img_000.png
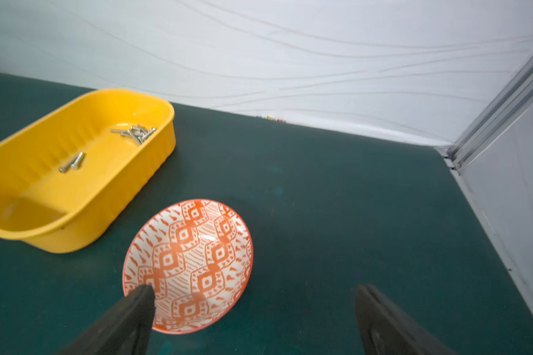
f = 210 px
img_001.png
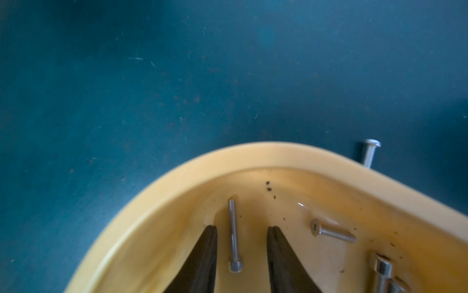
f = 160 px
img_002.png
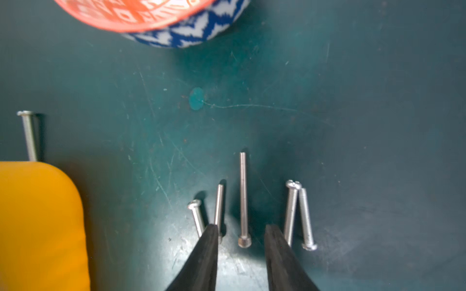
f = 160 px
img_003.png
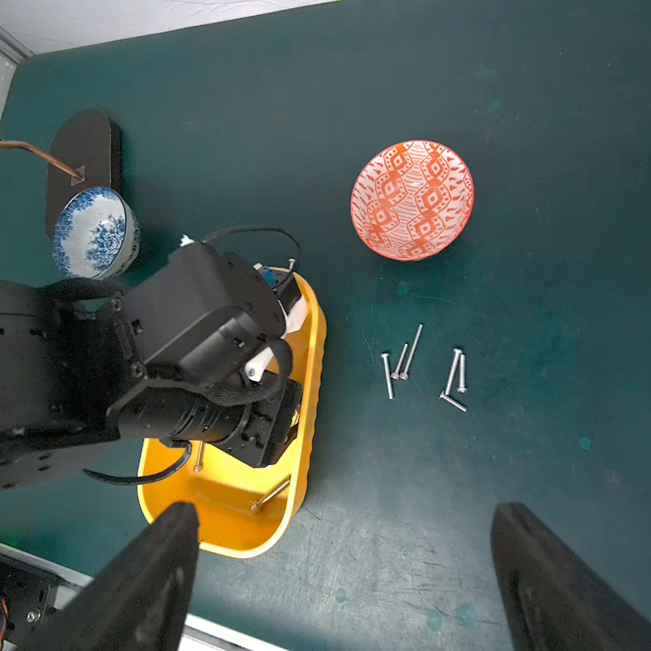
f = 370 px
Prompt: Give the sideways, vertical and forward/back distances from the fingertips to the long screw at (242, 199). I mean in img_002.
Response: 0.003 m to the right, 0.007 m up, 0.019 m forward

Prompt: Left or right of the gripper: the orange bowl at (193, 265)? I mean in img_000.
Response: Left

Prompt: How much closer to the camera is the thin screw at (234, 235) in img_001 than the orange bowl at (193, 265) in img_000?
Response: 0.142 m

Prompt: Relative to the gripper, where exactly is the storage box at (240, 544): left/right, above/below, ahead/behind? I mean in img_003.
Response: 0.089 m to the left, 0.236 m down, 0.152 m forward

